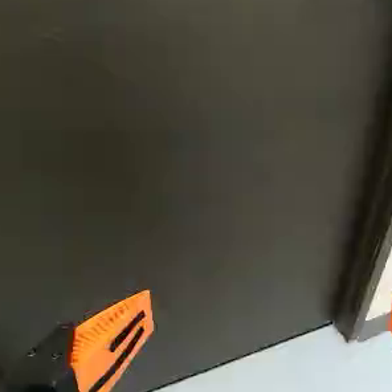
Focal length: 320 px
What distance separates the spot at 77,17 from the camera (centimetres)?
Around 44.3 cm
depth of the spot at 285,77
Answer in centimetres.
Around 51.9 cm
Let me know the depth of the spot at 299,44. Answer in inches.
Around 19.5 in
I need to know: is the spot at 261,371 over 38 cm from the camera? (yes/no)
Yes
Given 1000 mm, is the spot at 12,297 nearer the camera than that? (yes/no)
Yes
